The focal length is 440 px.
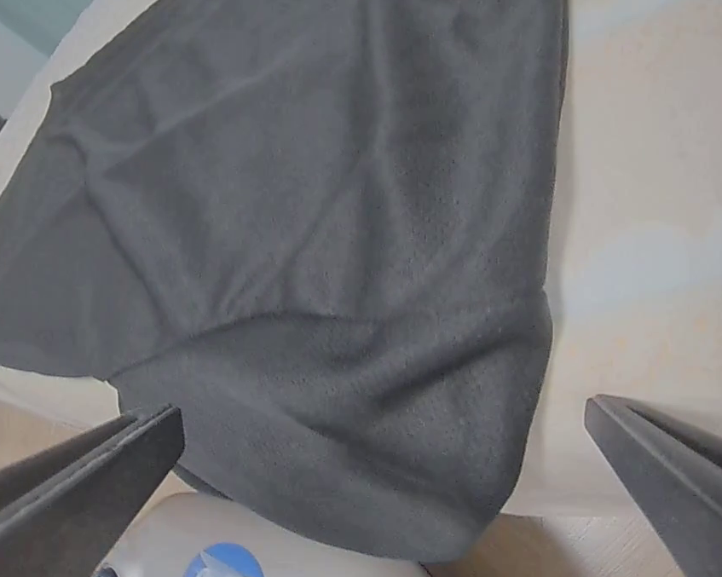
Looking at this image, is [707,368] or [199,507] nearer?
[707,368]

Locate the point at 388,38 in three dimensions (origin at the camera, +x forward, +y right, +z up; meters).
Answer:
(0.154, 0.011, 0.096)

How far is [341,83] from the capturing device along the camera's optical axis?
161 millimetres

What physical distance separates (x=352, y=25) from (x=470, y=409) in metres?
0.161

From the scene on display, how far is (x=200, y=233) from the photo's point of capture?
18.5 centimetres

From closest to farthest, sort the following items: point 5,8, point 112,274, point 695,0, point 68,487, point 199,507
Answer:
point 68,487
point 695,0
point 112,274
point 199,507
point 5,8

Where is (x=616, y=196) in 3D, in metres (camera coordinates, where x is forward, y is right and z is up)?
(0.093, 0.060, 0.019)

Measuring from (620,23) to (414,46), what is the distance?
0.238 ft

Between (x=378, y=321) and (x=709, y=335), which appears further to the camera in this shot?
(x=378, y=321)

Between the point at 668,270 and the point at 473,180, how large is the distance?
0.054 m

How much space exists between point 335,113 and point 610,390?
0.128 metres

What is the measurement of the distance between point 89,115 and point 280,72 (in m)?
0.291

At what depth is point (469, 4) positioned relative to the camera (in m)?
0.135

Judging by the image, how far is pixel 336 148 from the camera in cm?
15.0

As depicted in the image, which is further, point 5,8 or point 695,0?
point 5,8

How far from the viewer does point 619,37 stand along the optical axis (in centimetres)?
10.0

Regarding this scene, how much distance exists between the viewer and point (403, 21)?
0.501 ft

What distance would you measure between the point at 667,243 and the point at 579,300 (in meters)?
0.023

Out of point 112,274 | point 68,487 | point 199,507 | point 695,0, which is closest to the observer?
point 68,487

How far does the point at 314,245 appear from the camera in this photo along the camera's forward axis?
14.4 cm

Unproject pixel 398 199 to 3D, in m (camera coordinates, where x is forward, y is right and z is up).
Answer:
(0.128, 0.011, 0.026)

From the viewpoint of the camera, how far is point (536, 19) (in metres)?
0.114

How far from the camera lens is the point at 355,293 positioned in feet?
0.423
